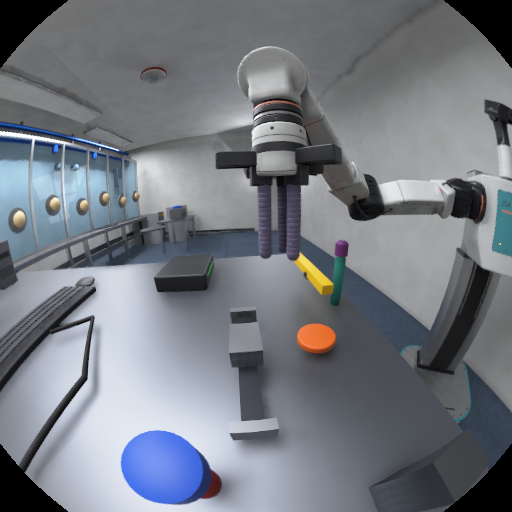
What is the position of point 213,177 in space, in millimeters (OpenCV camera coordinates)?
(-1216, -2245, 5064)

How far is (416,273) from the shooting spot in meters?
1.346

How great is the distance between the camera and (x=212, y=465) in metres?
0.128

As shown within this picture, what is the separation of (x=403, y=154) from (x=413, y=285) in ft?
4.187

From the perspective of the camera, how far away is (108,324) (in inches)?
15.40

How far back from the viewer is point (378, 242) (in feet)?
6.311

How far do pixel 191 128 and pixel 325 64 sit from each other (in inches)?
142.40

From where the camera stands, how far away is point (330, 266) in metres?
2.747

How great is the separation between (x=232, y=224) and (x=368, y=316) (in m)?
4.637

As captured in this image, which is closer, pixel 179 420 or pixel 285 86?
pixel 285 86

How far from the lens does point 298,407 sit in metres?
0.216

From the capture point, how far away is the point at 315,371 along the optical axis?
28.1 cm

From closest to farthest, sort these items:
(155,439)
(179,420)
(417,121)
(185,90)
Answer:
1. (155,439)
2. (179,420)
3. (417,121)
4. (185,90)

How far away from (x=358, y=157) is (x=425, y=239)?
55.94 inches

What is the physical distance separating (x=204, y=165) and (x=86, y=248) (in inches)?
153.03

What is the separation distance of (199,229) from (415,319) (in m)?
5.444

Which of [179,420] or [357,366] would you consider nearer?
[179,420]

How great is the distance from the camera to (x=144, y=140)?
402.7cm

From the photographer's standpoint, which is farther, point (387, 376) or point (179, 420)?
point (387, 376)

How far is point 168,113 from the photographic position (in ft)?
9.349

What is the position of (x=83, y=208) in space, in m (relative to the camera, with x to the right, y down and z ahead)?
(-2.928, -0.806, 2.237)

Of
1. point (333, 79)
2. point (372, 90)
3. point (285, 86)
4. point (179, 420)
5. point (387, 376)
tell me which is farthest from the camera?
point (333, 79)

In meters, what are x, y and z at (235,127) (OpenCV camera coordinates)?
(-0.546, -3.422, 4.279)
